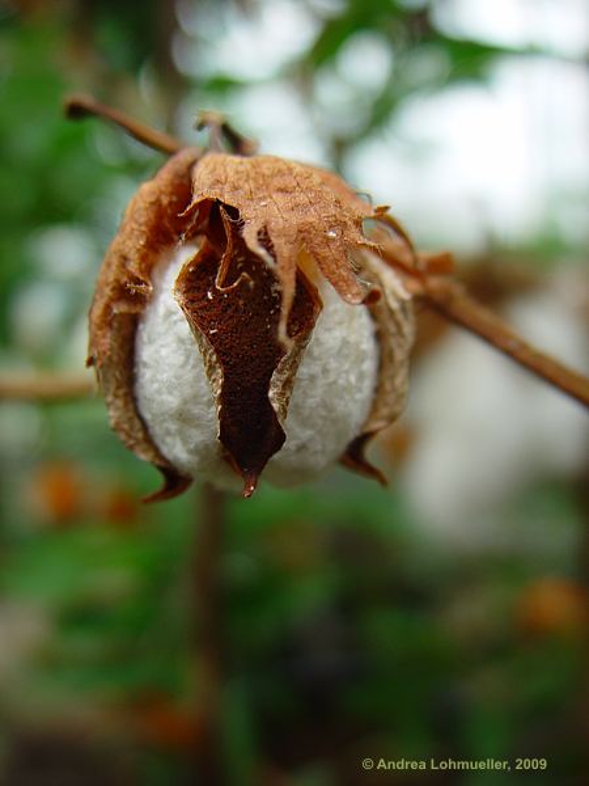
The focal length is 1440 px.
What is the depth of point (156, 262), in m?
0.179
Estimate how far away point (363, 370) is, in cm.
18.0
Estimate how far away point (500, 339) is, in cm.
18.8
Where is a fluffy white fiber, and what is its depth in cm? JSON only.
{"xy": [310, 401], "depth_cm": 17.5}
